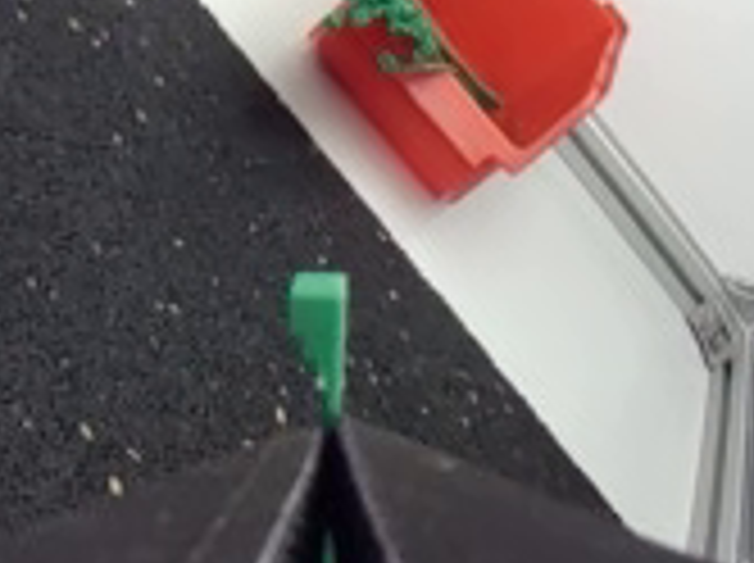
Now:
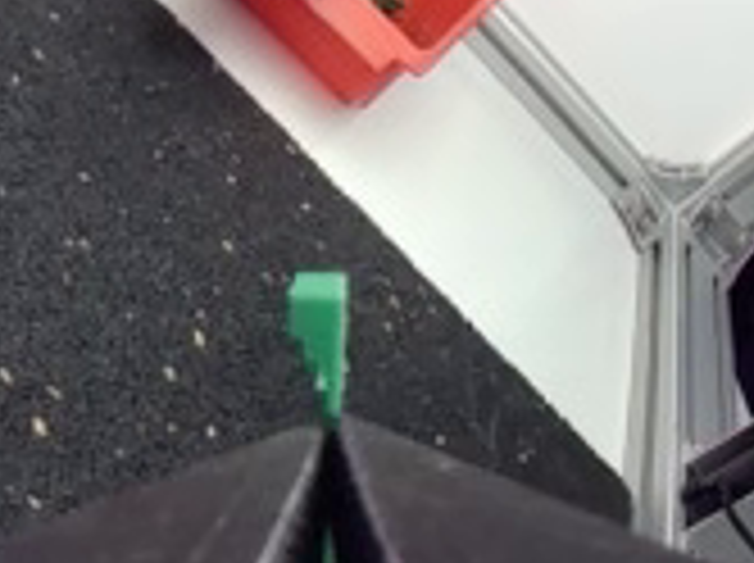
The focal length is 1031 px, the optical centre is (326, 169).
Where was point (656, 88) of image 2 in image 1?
[740, 207]
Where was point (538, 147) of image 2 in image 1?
[618, 257]
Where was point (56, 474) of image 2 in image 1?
hidden
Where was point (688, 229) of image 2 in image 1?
out of view
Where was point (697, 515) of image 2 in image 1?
out of view
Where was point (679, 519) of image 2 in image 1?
out of view
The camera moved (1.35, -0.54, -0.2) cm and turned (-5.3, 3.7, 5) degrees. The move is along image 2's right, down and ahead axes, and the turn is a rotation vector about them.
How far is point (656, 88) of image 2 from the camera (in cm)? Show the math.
In image 1: (740, 207)
Lens distortion: too large to triangulate
Depth ≈ 86.2 cm
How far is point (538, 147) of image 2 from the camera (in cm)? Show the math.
In image 1: (618, 257)
Lens distortion: too large to triangulate
Depth ≈ 83.1 cm
